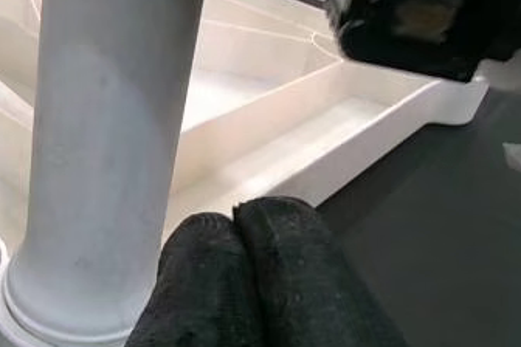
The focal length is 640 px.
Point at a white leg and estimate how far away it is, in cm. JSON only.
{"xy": [121, 10], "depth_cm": 10.8}
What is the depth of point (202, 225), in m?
0.086
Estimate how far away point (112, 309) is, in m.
0.143
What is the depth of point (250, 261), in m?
0.078
